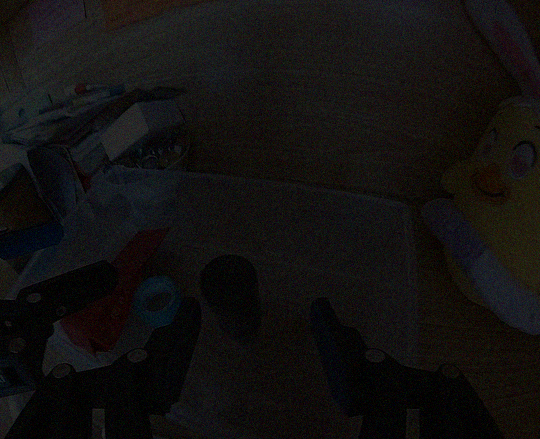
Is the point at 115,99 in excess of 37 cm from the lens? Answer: no
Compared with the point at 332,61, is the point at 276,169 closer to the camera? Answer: no
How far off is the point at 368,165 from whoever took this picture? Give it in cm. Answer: 27.8 cm
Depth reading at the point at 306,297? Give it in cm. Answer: 20.4 cm
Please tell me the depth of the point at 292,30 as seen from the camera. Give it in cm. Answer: 20.3 cm
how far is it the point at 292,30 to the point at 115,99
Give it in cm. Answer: 21.0 cm
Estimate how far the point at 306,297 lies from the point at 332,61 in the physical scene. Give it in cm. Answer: 21.3 cm
